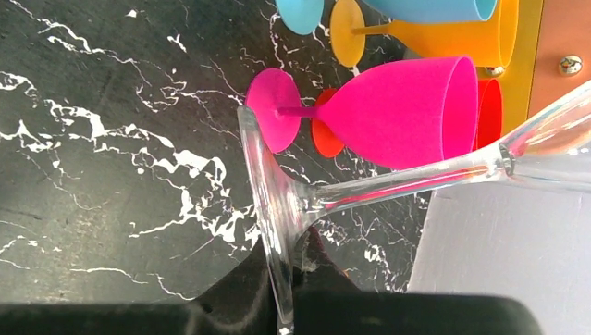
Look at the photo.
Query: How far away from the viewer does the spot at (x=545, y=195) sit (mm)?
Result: 649
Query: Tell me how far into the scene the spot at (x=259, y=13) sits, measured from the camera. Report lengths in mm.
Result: 340
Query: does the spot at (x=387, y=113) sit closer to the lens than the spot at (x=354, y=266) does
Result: yep
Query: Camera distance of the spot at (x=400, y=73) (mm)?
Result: 260
